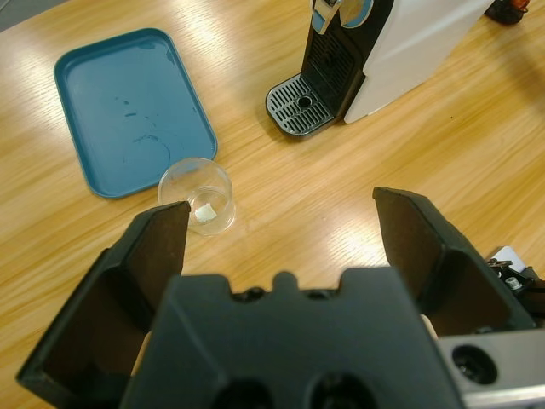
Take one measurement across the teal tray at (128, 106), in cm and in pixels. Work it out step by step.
True span ≈ 17.4 cm
Edges: (71, 133), (194, 89)
Span in the image = sqrt((194 - 71)^2 + (133 - 89)^2) = 131 px
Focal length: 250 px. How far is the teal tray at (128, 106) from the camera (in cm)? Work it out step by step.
Distance from the camera = focal length * true span / span in the image = 250 * 17.4 / 131 = 33.2 cm
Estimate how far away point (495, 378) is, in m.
0.044
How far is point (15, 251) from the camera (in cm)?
30.1
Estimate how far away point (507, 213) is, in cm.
37.5
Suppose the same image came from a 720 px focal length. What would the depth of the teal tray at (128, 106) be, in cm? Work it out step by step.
Distance from the camera = focal length * true span / span in the image = 720 * 17.4 / 131 = 95.6 cm
